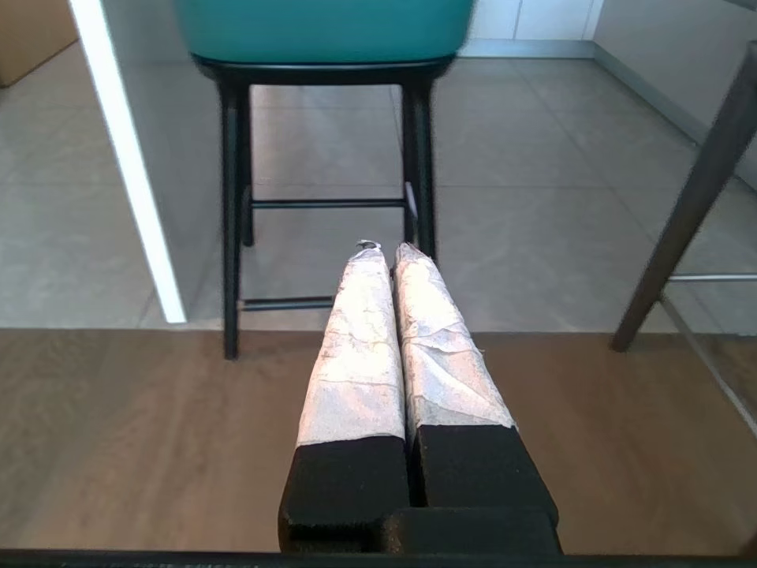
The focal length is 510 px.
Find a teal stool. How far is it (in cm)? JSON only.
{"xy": [263, 42], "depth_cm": 61.9}
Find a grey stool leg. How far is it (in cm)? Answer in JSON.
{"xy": [747, 105], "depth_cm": 69.8}
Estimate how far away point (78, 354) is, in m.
1.01
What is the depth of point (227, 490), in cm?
80.0
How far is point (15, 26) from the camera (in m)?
2.19
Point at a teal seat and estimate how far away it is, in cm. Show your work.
Position in the image: (235, 30)
Opposite edges: (181, 31), (466, 31)
Size in the image = 466 - 181 = 285 px
True size: about 36.0 cm
Depth = focal length * true size / size in the image = 510 * 36.0 / 285 = 64.4 cm
